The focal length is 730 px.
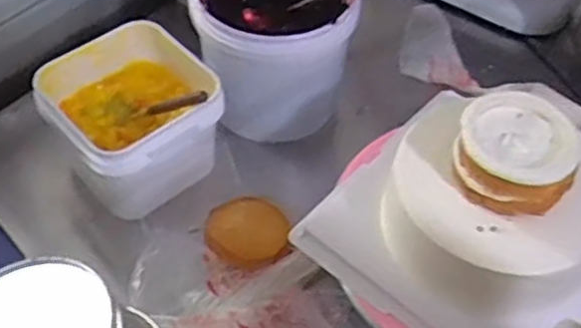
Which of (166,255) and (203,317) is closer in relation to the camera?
(203,317)

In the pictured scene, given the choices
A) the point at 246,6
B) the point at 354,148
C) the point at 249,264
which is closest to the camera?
the point at 249,264

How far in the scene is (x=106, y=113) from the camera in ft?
2.905

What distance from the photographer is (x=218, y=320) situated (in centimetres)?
75.0

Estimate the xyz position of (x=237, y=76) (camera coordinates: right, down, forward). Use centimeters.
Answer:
(-6.3, -10.4, 87.1)

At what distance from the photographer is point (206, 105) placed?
797 mm

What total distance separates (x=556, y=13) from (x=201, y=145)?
1.853 ft

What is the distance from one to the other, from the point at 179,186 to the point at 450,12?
20.54 inches

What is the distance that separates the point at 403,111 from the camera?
3.281 feet

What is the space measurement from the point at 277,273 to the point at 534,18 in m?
0.567

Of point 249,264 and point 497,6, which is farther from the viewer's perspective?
point 497,6

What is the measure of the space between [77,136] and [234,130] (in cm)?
23.2

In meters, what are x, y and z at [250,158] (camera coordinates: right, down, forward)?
(-0.054, -0.008, 0.989)

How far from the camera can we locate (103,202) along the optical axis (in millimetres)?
889

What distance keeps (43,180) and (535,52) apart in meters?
0.729

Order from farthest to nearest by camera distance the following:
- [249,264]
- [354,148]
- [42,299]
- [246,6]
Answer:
[354,148], [246,6], [249,264], [42,299]

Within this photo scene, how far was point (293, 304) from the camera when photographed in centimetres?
76.4

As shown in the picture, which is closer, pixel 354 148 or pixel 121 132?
pixel 121 132

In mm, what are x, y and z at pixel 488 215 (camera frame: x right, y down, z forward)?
(169, 44, 624)

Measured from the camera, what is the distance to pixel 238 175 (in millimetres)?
1021

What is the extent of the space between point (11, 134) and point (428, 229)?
58.6 cm

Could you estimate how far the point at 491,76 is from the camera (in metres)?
1.007

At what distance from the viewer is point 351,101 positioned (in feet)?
3.145
